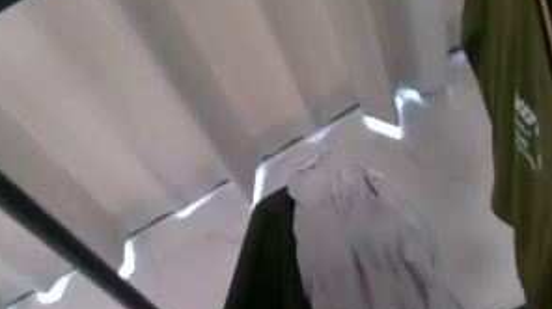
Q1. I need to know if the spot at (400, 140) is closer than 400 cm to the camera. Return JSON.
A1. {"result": true}

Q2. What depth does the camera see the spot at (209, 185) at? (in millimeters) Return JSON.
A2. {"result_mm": 1606}

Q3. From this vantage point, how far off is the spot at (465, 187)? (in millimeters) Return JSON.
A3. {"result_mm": 1419}

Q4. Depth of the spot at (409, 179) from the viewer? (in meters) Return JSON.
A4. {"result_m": 1.473}

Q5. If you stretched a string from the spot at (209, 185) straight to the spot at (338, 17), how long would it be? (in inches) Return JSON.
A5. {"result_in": 21.4}

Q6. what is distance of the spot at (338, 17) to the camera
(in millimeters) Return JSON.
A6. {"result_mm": 1379}

